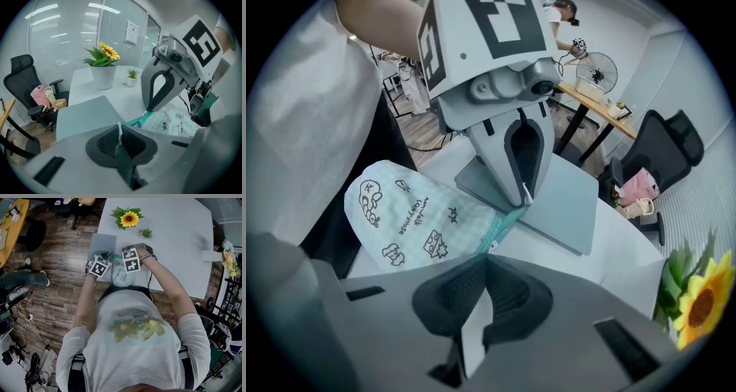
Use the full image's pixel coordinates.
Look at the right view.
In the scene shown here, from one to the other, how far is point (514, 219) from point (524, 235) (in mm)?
30

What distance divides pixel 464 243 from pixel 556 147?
1.62 meters

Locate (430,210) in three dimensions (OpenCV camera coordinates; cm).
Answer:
(-5.7, 1.4, 10.7)

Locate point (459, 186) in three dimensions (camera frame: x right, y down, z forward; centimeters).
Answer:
(-4.1, -1.5, 16.1)

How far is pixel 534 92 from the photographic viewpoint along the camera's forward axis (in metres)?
0.07

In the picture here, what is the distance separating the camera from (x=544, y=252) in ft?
0.43

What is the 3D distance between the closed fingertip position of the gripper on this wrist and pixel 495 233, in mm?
23

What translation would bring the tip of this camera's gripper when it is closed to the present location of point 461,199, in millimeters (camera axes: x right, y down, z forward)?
(-24, -50, 23)

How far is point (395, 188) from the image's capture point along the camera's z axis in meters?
0.10

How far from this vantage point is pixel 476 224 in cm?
11.6

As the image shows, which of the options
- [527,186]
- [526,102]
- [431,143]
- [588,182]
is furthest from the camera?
[431,143]

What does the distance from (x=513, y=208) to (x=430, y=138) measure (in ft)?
5.92

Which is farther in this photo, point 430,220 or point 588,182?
point 588,182

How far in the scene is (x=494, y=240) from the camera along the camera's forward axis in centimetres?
11.9

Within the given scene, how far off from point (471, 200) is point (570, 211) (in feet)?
0.46

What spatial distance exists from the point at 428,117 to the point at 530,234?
248.2 centimetres

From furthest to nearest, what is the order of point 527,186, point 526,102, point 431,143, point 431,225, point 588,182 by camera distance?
point 431,143 → point 588,182 → point 527,186 → point 431,225 → point 526,102

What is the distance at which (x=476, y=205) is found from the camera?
13.5cm

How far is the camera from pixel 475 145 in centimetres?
8.6

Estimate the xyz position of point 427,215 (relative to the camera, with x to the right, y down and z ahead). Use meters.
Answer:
(-0.060, 0.018, 0.105)

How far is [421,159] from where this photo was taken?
1300 mm

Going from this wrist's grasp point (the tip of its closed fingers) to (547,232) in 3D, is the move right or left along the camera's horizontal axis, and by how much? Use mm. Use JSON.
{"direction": "right", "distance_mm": 80}

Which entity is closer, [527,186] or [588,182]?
[527,186]

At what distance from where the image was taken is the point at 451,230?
0.345 ft

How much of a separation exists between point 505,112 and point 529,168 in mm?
64

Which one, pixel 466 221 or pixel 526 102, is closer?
pixel 526 102

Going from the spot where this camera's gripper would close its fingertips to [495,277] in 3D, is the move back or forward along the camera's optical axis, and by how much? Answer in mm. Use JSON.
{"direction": "back", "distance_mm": 25}
